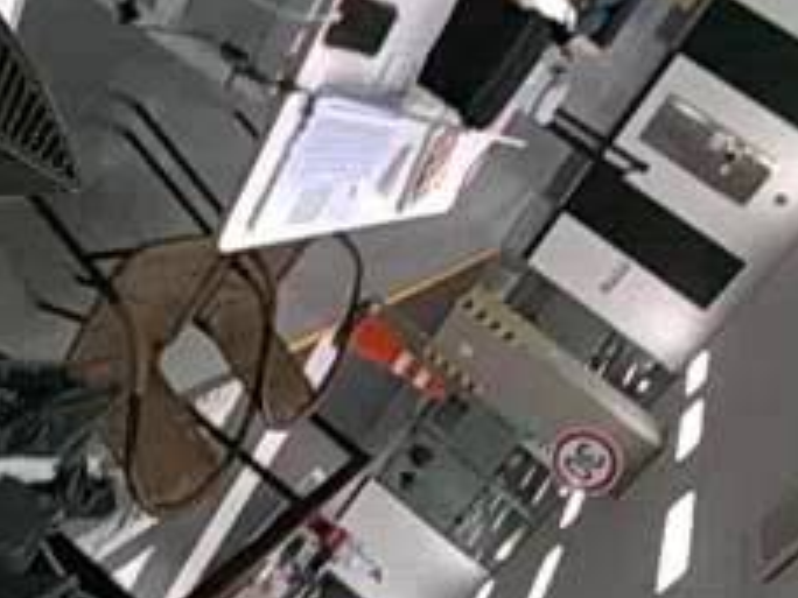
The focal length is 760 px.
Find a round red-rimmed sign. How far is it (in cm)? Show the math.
Position in the image: (586, 449)
Endpoints: (554, 463), (621, 463)
Apparent size = 621 - 554 = 67 px
Real size ≈ 41.0 cm
Depth = focal length × real size / apparent size = 760 × 41.0 / 67 = 465.1 cm
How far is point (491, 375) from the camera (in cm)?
783.2
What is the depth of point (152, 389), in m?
1.646
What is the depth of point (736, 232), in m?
8.181
